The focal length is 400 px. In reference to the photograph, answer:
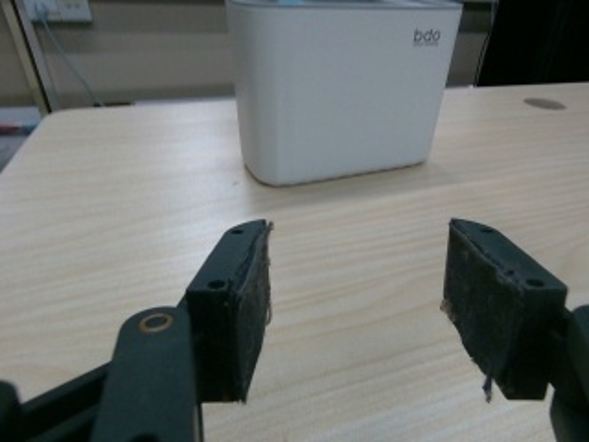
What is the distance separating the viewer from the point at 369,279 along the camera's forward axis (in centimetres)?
19.4

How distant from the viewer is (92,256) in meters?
0.208

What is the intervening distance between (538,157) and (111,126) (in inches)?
14.92

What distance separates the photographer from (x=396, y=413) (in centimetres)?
13.4

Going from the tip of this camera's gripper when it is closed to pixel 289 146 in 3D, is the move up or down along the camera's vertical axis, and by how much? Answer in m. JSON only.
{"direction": "up", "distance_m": 0.055}

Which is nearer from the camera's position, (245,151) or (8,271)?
(8,271)

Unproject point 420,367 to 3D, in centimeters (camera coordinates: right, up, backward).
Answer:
(4.9, -5.6, -15.0)

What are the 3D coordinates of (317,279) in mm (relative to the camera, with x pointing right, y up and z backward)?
(12, -28, -194)

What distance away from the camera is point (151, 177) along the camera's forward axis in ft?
0.932

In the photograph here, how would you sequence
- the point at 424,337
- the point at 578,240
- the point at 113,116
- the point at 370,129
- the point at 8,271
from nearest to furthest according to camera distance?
the point at 424,337 → the point at 8,271 → the point at 578,240 → the point at 370,129 → the point at 113,116

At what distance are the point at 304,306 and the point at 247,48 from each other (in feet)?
0.486

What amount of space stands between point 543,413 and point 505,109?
411 mm

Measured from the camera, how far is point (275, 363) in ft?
0.501

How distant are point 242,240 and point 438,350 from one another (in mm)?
107

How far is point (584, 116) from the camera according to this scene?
1.429 feet

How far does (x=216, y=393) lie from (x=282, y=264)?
0.129m

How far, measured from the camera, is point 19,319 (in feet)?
0.565

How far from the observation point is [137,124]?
1.236ft

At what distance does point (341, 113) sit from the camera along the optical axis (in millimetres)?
255

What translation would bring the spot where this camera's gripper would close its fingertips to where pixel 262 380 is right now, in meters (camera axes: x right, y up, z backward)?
(-0.031, -0.050, -0.034)

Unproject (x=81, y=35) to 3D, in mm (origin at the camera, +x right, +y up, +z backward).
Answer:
(-682, 597, -1342)

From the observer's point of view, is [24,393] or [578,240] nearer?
[24,393]

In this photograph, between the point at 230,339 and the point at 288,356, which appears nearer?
the point at 230,339

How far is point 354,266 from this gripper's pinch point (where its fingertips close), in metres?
0.093

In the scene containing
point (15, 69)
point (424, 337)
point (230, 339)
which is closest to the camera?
point (230, 339)

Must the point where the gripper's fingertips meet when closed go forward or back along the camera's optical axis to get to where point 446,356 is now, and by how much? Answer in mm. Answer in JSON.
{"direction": "forward", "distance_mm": 42}
